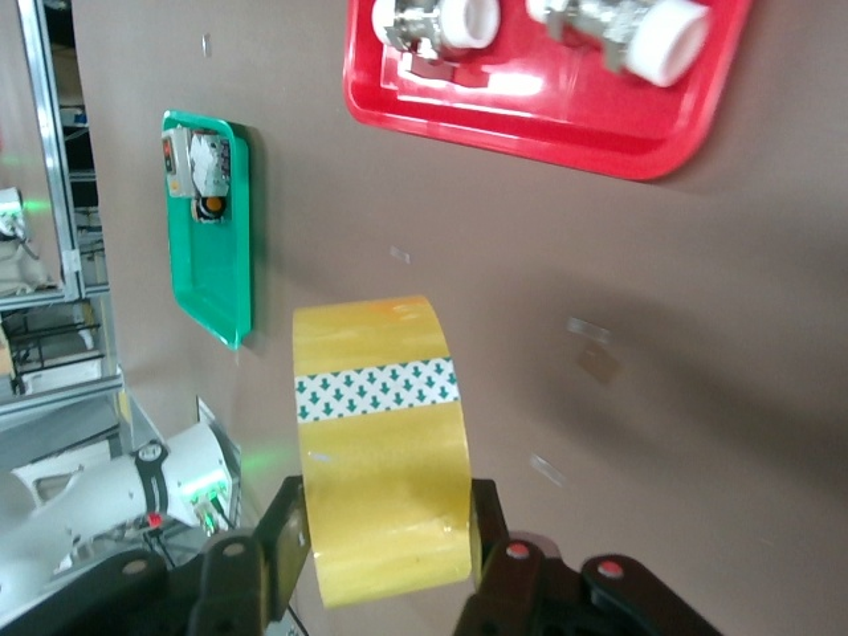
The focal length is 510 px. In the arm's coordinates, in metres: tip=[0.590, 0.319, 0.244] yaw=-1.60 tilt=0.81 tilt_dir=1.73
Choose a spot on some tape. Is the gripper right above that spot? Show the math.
Tape: pixel (382, 439)
Where the gripper would land: (419, 491)
Gap right in the picture ~ -0.014 m
Gap up in the picture ~ 0.017 m
Picture right, in the arm's axes = (cos(yaw), sin(yaw)) = (cos(-1.60), sin(-1.60)) = (-0.029, -1.000)
Picture up, in the arm's axes = (-sin(yaw), cos(yaw)) = (1.000, -0.029)
Move = gap right * picture right + gap up * picture up = -0.014 * (-0.029, -1.000) + 0.017 * (1.000, -0.029) = (0.017, 0.014) m
Target = tip + move = (0.590, 0.319) + (0.017, 0.014) = (0.607, 0.333) m
Distance to move = sqrt(0.017**2 + 0.014**2) = 0.022 m
Lined up (within 0.02 m)? 0.022 >= 0.02, so no
